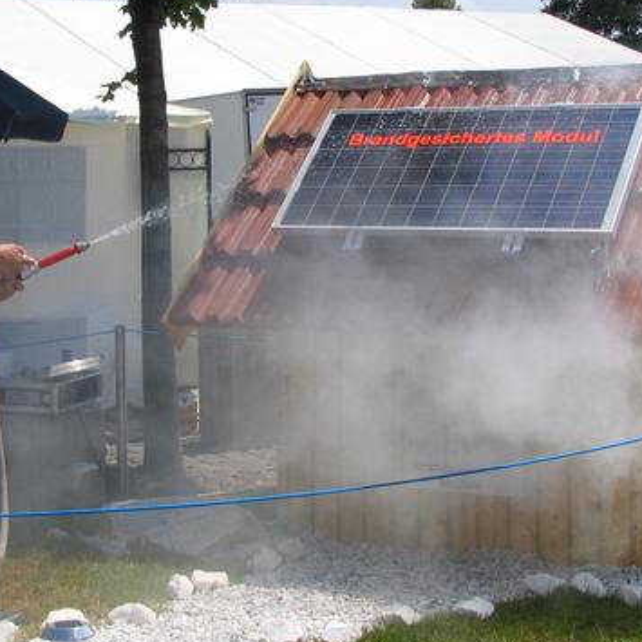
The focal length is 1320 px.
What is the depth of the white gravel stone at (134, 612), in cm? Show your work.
Edges: (108, 613), (156, 615)
Real span ≈ 19.5 cm
Apparent span = √((156 - 108)² + (615 - 613)²) = 48 px
Depth = focal length × real span / apparent span = 1320 × 19.5 / 48 = 536.2 cm
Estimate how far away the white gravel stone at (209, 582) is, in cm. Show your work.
Edges: (191, 582), (229, 578)
Real span ≈ 16.4 cm
Apparent span = √((229 - 191)² + (582 - 578)²) = 38 px
Depth = focal length × real span / apparent span = 1320 × 16.4 / 38 = 569.7 cm
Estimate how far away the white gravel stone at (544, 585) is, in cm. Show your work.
Edges: (523, 583), (566, 583)
Real span ≈ 18.1 cm
Apparent span = 566 - 523 = 43 px
Depth = focal length × real span / apparent span = 1320 × 18.1 / 43 = 555.6 cm
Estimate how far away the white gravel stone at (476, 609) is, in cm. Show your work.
Edges: (456, 603), (494, 612)
Real span ≈ 15.6 cm
Apparent span = √((494 - 456)² + (612 - 603)²) = 39 px
Depth = focal length × real span / apparent span = 1320 × 15.6 / 39 = 528.0 cm
